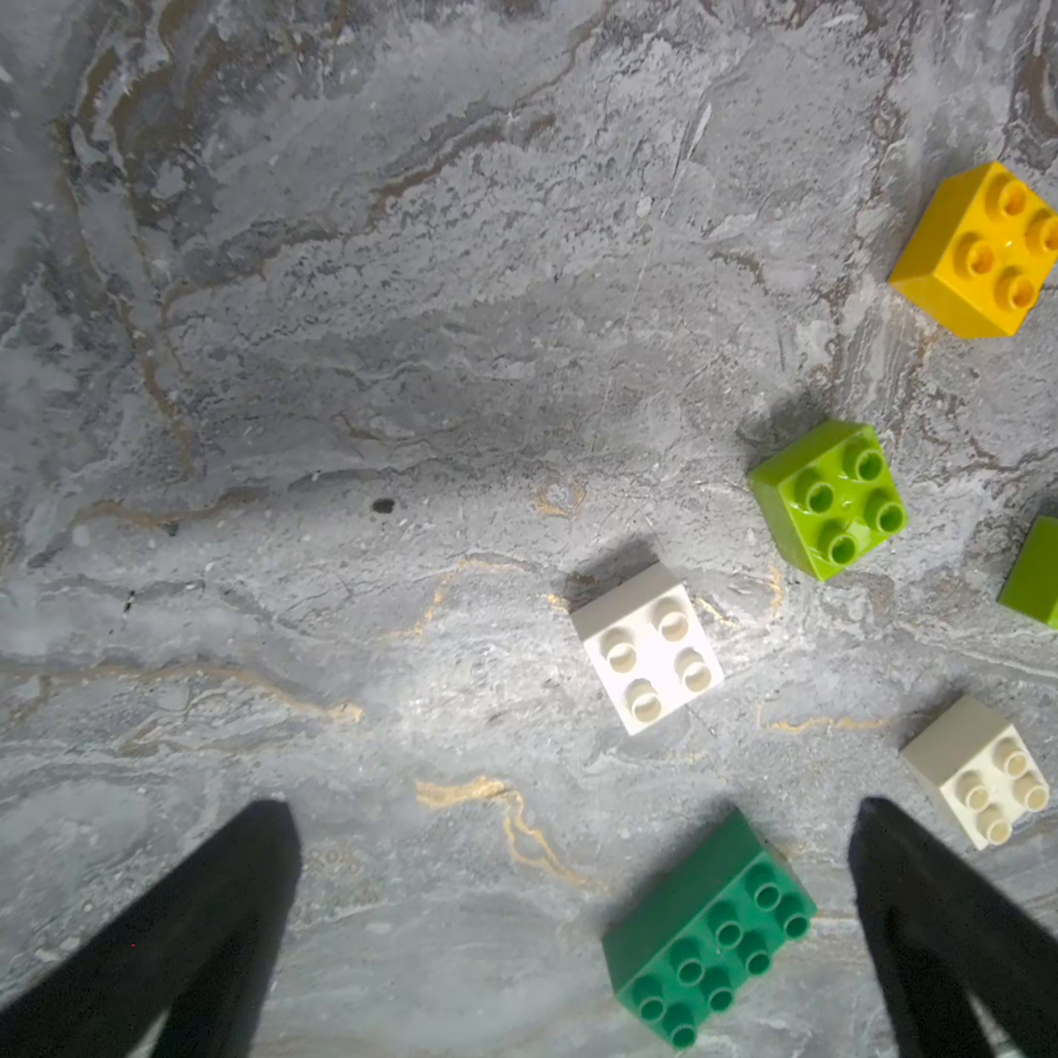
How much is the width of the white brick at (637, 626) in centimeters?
3.1 cm
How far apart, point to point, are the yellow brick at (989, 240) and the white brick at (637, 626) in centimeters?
13.7 cm
